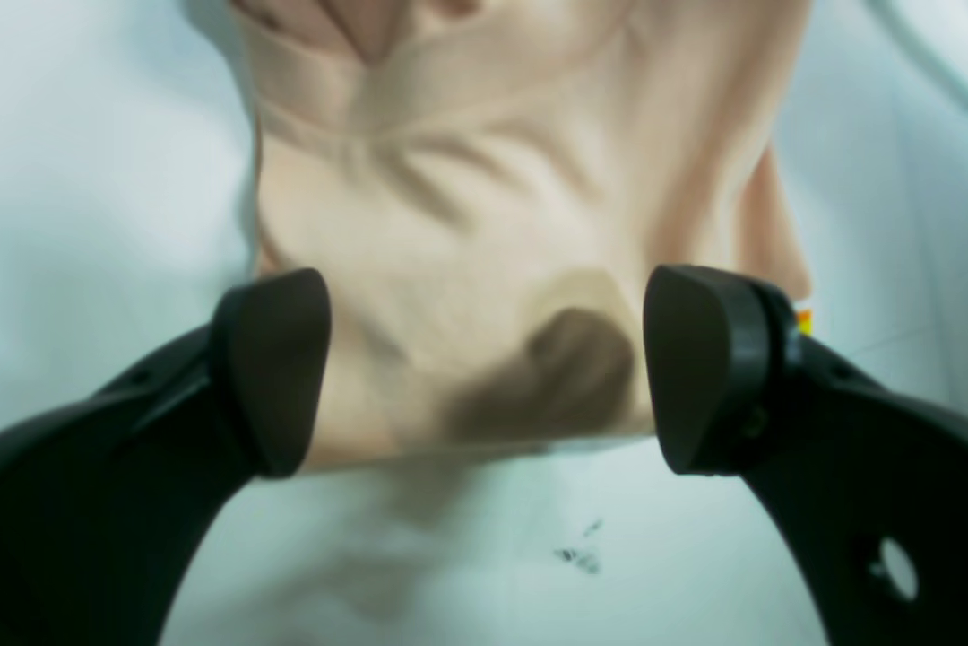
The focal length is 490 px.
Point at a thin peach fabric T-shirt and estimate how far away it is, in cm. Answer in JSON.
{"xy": [515, 153], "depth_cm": 15.5}
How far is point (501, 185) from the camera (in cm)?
15.5
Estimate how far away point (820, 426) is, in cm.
6.7
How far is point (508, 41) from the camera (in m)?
0.151
